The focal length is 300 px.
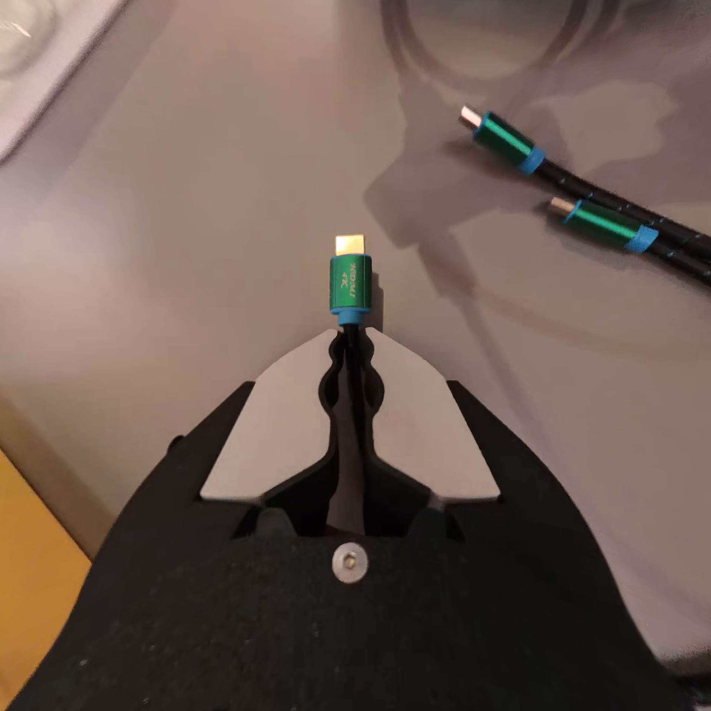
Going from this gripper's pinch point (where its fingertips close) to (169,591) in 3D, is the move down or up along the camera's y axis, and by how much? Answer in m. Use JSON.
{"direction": "down", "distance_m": 0.046}

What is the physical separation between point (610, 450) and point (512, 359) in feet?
0.169

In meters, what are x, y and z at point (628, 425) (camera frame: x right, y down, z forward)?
(0.112, 0.029, 0.122)

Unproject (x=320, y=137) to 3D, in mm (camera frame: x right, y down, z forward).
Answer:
(-21, -133, 183)

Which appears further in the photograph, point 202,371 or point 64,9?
point 64,9

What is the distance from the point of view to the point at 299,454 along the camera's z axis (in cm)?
7.1

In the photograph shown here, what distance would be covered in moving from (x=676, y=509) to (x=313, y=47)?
0.313 m

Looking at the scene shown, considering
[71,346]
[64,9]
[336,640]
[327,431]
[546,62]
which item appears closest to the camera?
[336,640]

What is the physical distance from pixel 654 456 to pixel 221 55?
0.347 m

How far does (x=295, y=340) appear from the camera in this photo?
16.2 cm

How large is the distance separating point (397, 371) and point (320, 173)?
0.143 metres

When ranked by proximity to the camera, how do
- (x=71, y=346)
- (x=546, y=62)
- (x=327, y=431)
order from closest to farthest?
1. (x=327, y=431)
2. (x=546, y=62)
3. (x=71, y=346)

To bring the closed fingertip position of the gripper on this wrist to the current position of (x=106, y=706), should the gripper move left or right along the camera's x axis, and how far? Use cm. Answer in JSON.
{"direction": "left", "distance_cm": 2.9}

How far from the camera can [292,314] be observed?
0.542 feet

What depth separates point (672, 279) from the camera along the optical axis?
129 mm

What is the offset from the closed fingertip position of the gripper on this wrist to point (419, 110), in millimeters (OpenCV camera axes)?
(38, -130, 28)

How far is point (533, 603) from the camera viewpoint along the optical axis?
4.5cm

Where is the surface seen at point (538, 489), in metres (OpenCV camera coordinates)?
(0.039, 0.029, 0.064)

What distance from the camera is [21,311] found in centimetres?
21.1

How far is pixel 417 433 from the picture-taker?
0.252 feet

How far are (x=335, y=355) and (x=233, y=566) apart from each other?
73mm

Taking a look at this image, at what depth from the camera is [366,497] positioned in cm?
13.8

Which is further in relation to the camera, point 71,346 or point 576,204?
point 71,346

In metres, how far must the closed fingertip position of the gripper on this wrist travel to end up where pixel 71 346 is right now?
0.191

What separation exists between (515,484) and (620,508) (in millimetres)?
93

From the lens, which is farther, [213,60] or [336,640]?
[213,60]

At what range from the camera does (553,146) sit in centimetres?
15.0
